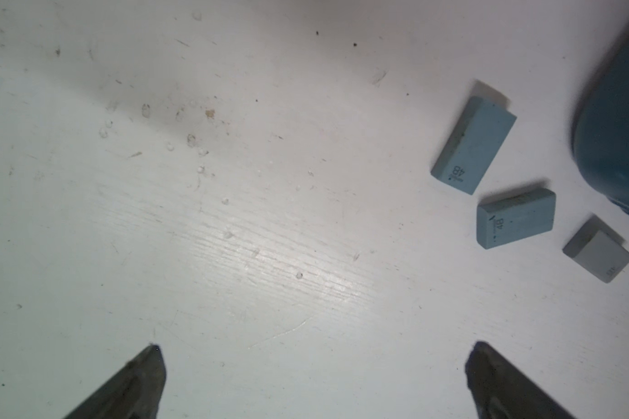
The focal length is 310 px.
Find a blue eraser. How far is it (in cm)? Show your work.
Pixel: (485, 123)
Opposite edges: (451, 133), (494, 156)
Apparent size = sqrt((494 - 451)^2 + (156 - 133)^2) = 49 px
Physical size ≈ 2.6 cm
Depth = focal length * physical size / apparent size = 310 * 2.6 / 49 = 16.4 cm
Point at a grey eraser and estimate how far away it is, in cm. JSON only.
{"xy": [594, 250], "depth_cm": 20.1}
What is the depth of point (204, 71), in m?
0.14
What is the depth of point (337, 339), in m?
0.20
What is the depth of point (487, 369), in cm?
8.6
